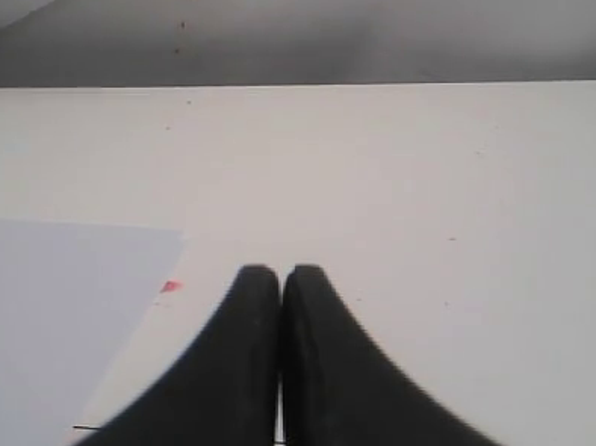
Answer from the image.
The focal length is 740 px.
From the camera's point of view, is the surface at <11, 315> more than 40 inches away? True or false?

False

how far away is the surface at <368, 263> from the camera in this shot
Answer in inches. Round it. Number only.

18

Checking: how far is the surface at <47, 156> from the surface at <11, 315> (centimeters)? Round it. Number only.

19

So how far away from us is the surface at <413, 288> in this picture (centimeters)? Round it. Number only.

45

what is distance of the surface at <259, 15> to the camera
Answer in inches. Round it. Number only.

28

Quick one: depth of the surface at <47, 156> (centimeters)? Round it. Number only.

61

